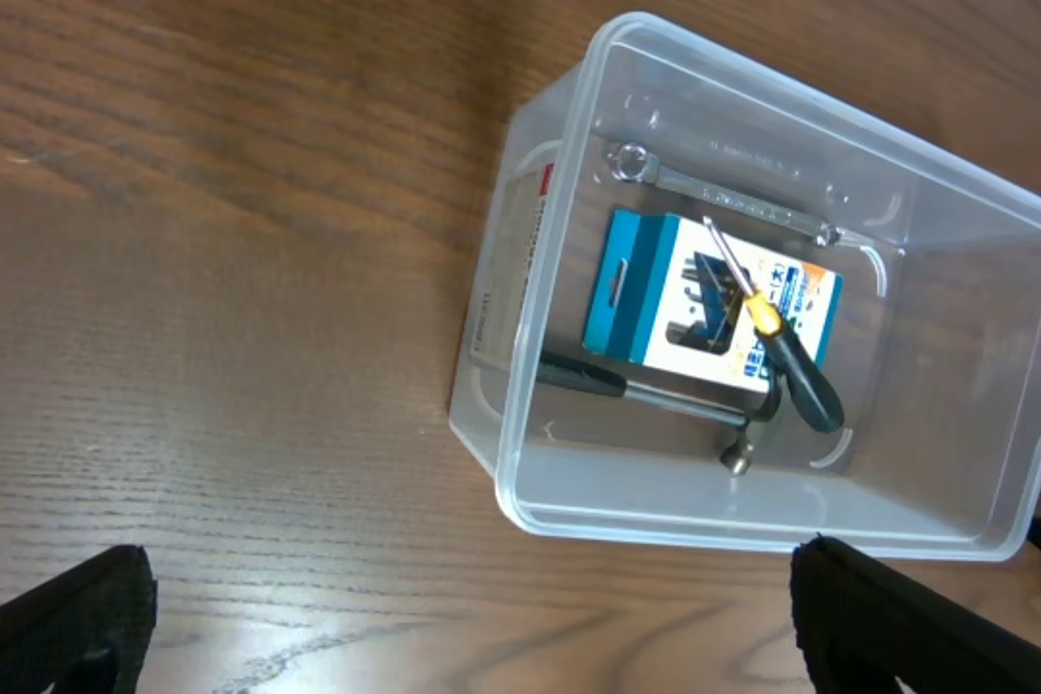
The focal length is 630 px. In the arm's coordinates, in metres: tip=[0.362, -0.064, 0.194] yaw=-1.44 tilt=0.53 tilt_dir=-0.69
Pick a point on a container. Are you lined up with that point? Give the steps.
Container: at (962, 259)
Spot straight below the gripper: (314, 378)
Offset right in the picture ≈ 0.372 m
Offset up in the picture ≈ 0.061 m
Picture right, in the arm's axes = (cos(yaw), sin(yaw)) = (cos(-1.44), sin(-1.44)) = (0.130, -0.991)
Picture up, in the arm's axes = (-sin(yaw), cos(yaw)) = (0.991, 0.130)
Move = offset right × picture right + offset up × picture up = 0.372 × (0.130, -0.991) + 0.061 × (0.991, 0.130) = (0.109, -0.361) m
Target = tip + move = (0.362, -0.064) + (0.109, -0.361) = (0.471, -0.425) m
Length of the move = √(0.109² + (-0.361)²) = 0.377 m
Lined up (within 0.02 m)? 0.377 ≥ 0.02, so no
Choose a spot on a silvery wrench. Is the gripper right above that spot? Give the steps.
Silvery wrench: at (637, 166)
Spot straight below the gripper: (314, 378)
Offset right in the picture ≈ 0.166 m
Offset up in the picture ≈ 0.105 m
Picture right, in the arm's axes = (cos(yaw), sin(yaw)) = (cos(-1.44), sin(-1.44)) = (0.130, -0.991)
Picture up, in the arm's axes = (-sin(yaw), cos(yaw)) = (0.991, 0.130)
Move = offset right × picture right + offset up × picture up = 0.166 × (0.130, -0.991) + 0.105 × (0.991, 0.130) = (0.126, -0.151) m
Target = tip + move = (0.362, -0.064) + (0.126, -0.151) = (0.488, -0.215) m
Length of the move = √(0.126² + (-0.151)²) = 0.197 m
Lined up (within 0.02 m)? 0.197 ≥ 0.02, so no
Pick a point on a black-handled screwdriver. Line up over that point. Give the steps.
Black-handled screwdriver: at (818, 403)
Spot straight below the gripper: (314, 378)
Offset right in the picture ≈ 0.261 m
Offset up in the picture ≈ -0.020 m
Picture right, in the arm's axes = (cos(yaw), sin(yaw)) = (cos(-1.44), sin(-1.44)) = (0.130, -0.991)
Picture up, in the arm's axes = (-sin(yaw), cos(yaw)) = (0.991, 0.130)
Move = offset right × picture right + offset up × picture up = 0.261 × (0.130, -0.991) + (-0.020) × (0.991, 0.130) = (0.014, -0.261) m
Target = tip + move = (0.362, -0.064) + (0.014, -0.261) = (0.376, -0.325) m
Length of the move = √(0.014² + (-0.261)²) = 0.261 m
Lined up before the move (within 0.02 m)? 0.261 ≥ 0.02, so no
